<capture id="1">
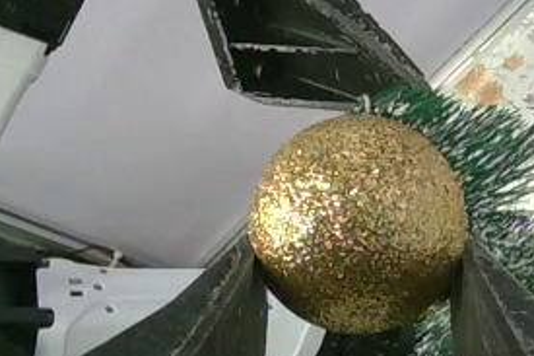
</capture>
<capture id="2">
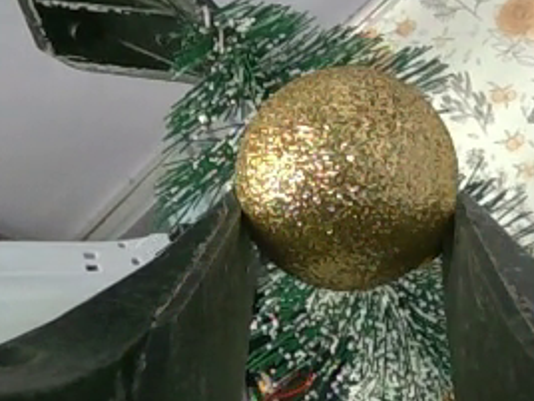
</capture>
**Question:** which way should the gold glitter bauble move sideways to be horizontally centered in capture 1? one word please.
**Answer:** left

